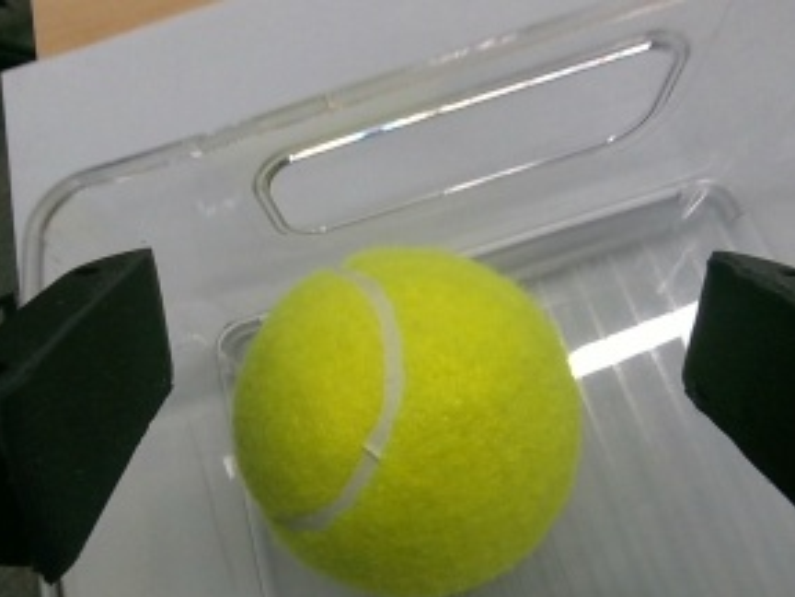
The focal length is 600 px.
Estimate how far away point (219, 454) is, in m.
0.155
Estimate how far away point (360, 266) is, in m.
0.102
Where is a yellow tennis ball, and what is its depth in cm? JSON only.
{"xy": [407, 421], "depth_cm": 8.8}
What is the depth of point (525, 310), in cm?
10.3
